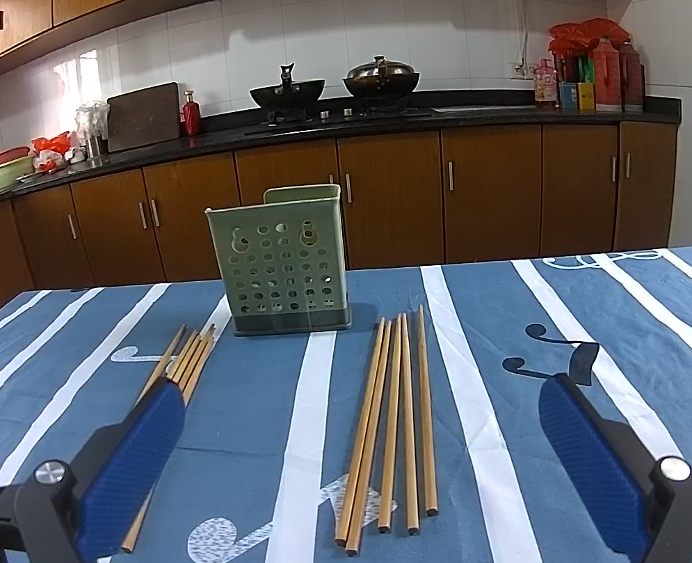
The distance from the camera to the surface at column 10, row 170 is 1.703 m.
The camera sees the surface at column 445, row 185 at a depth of 1.559 m.
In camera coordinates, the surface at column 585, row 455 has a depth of 0.082 m.
